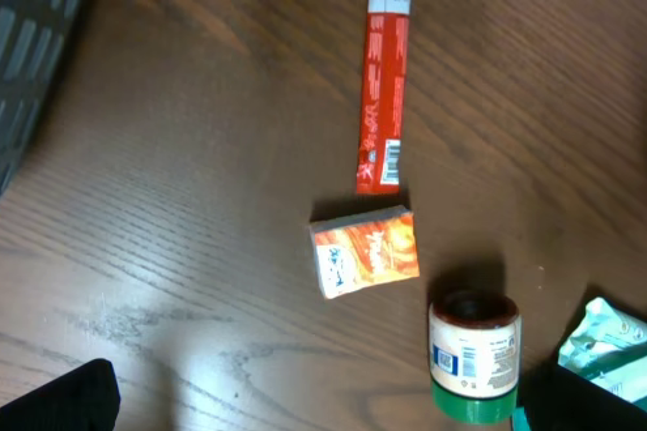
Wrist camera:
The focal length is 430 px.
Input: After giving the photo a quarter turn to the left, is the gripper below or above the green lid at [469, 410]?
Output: below
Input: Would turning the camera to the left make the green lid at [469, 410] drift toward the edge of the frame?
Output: yes
